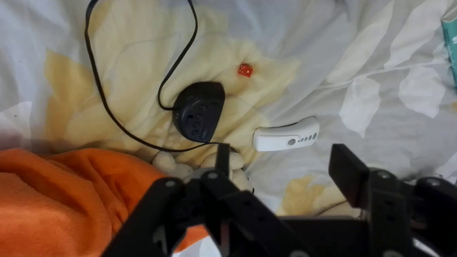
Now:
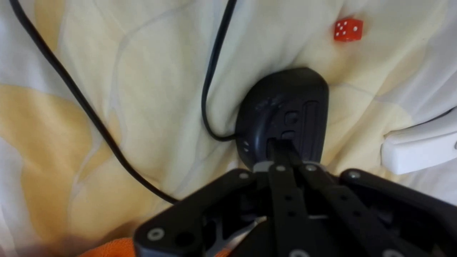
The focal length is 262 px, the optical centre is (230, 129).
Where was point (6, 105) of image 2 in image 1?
[54, 63]
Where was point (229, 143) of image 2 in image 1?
[168, 111]
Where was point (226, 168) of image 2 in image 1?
[164, 124]
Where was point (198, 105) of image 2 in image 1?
[156, 88]
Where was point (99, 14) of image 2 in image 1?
[117, 31]
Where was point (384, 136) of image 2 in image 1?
[255, 129]
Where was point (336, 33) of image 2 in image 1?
[239, 70]
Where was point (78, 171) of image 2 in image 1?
[80, 105]
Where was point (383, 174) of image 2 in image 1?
[252, 150]
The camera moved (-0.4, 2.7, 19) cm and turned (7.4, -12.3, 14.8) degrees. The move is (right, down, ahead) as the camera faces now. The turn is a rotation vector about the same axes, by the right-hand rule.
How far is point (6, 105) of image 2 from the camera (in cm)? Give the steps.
In image 1: (54, 63)
Lens distortion: small
Corrected for the turn = (54, 63) rotated by (-7.4, 12.3, -14.8) degrees = (122, 137)
Parallax in x = 122 - 6 = 116 px
Pixels from centre = 122 - 230 = -108 px
Depth = (focal length × move right - pixels from centre × move ahead) / parallax = (262 × (-0.4) - (-108) × 19) / 116 = (-104.8 - (-2052)) / 116 = 1947.2 / 116 = 16.8 cm
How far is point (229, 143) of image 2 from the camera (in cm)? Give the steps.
In image 1: (168, 111)
Lens distortion: small
Corrected for the turn = (168, 111) rotated by (-7.4, 12.3, -14.8) degrees = (227, 154)
Parallax in y = 154 - 143 = 11 px
Pixels from centre = 154 - 129 = 25 px
Depth = (focal length × move down - pixels from centre × move ahead) / parallax = (262 × 2.7 - 25 × 19) / 11 = (707.4 - 475) / 11 = 232.4 / 11 = 21.1 cm
